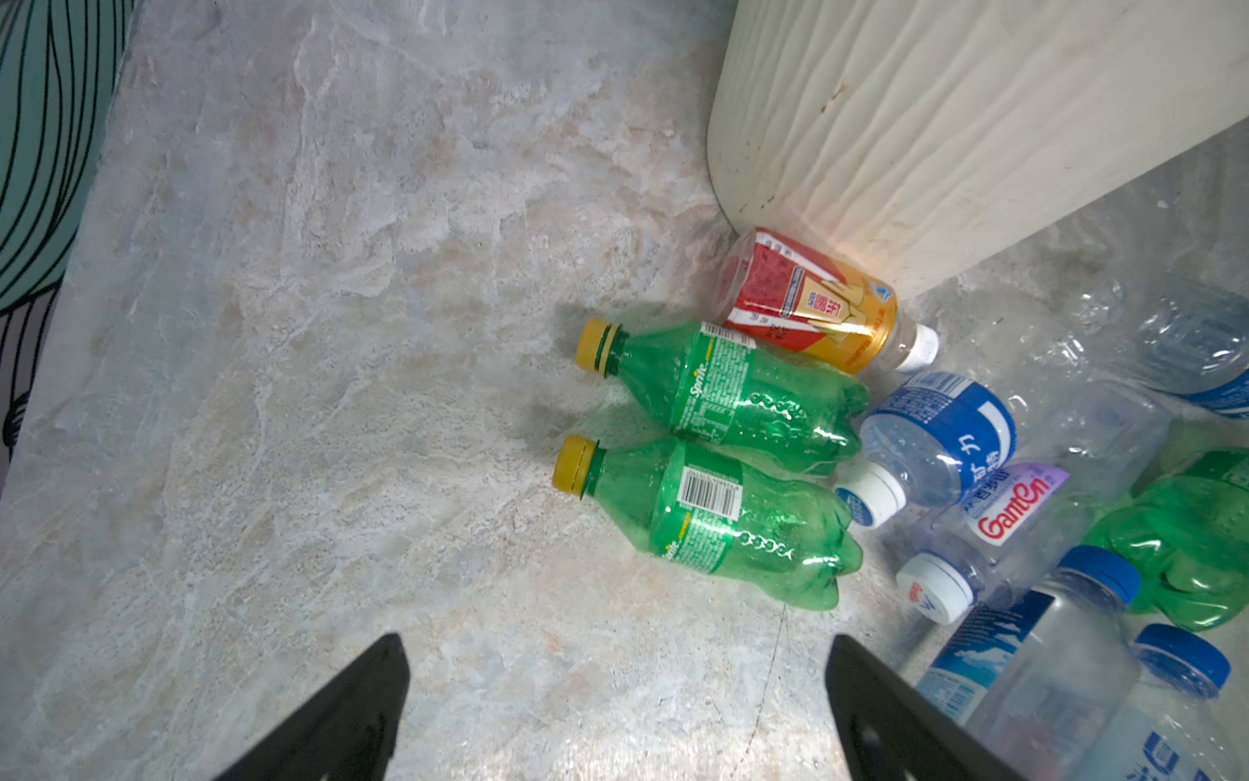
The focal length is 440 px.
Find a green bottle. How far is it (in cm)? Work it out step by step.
Position in the image: (700, 511)
Opposite edges: (558, 456), (860, 566)
Size in pixels = sqrt((860 - 558)**2 + (566 - 456)**2) = 321 px
Physical size ~ 16.0 cm
Distance = focal length * physical size / size in pixels = 440 * 16.0 / 321 = 21.9 cm
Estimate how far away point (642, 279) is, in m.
0.30
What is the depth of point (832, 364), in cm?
26.3
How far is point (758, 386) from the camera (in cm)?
23.0
